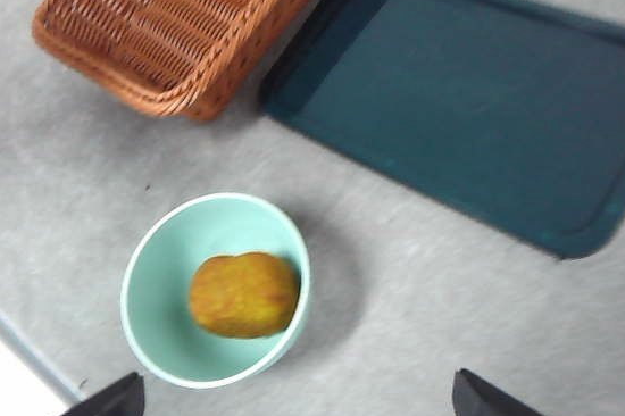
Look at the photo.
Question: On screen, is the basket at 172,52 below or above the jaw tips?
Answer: above

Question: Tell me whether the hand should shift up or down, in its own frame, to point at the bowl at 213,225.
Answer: down

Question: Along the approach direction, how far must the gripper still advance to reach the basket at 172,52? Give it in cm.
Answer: 37.0

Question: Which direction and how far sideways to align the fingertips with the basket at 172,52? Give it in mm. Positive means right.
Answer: -108

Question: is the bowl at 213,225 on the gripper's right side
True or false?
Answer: false

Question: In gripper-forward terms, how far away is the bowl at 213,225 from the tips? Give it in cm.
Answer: 22.2

